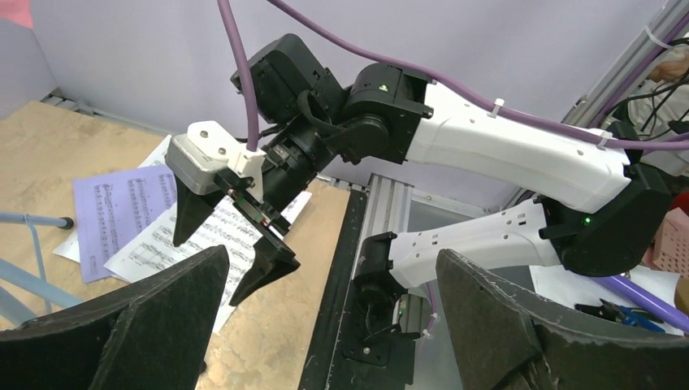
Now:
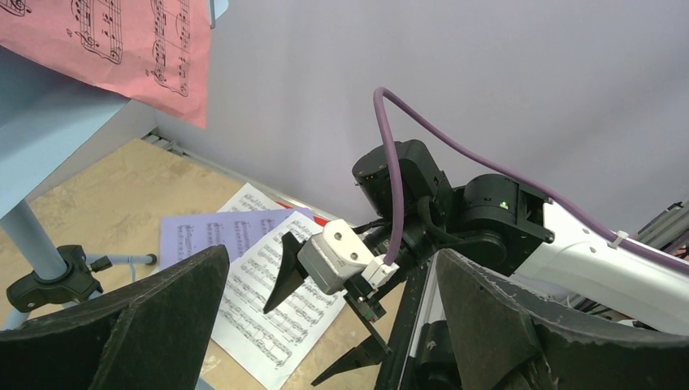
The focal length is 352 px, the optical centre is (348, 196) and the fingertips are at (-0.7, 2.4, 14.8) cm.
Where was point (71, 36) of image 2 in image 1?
out of view
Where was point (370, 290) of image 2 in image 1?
[240, 182]
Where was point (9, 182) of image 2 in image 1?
out of view
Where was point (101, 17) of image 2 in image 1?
out of view
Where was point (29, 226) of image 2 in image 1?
out of view
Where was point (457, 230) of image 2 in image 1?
[341, 120]
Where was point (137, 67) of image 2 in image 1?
out of view
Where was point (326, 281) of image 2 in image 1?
[192, 179]
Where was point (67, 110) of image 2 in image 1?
out of view
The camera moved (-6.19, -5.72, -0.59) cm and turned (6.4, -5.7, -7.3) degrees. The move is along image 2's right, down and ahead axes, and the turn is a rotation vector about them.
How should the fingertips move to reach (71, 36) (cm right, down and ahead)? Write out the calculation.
Match in image 1: out of view, so can't triangulate
Estimated depth: about 18.2 cm
Right of the camera: about -14.5 cm
Down from the camera: about -8.4 cm
From the fingertips = (right, down, depth) - fingertips = (-14.5, -8.4, 18.2) - (-0.7, 2.4, 14.8) = (-13.8, -10.8, 3.4) cm
Is that point where the fingertips would close? no
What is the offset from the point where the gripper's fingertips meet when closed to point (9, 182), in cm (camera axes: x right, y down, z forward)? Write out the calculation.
Match in image 1: out of view, so can't triangulate
Estimated depth: about 16.5 cm
Right of the camera: about -16.1 cm
Down from the camera: about -0.7 cm
From the fingertips = (right, down, depth) - fingertips = (-16.1, -0.7, 16.5) - (-0.7, 2.4, 14.8) = (-15.4, -3.1, 1.7) cm
Is that point where the fingertips would close? no
